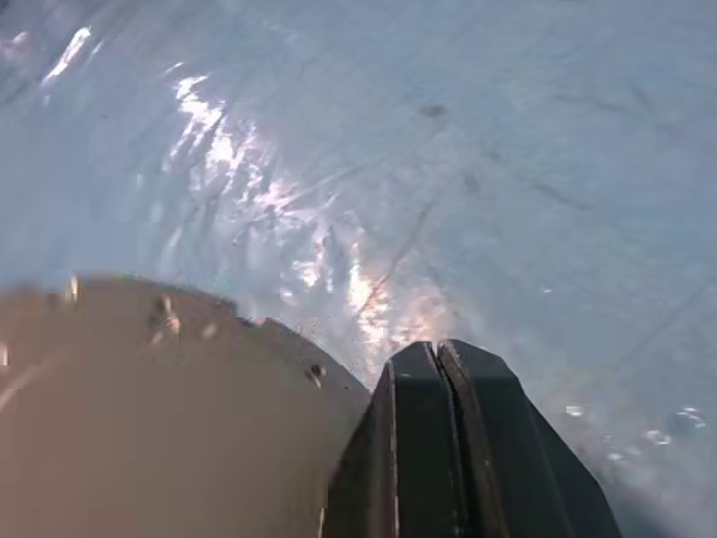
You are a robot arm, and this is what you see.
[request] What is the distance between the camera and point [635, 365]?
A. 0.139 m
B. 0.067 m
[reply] A.
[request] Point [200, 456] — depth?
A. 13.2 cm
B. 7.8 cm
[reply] B.
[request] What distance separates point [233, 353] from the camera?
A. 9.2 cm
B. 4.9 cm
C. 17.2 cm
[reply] A.
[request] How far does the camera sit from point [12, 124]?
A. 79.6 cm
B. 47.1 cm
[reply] B.
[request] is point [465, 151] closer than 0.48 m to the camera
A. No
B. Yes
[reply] B.
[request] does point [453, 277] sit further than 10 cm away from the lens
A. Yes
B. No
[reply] A.
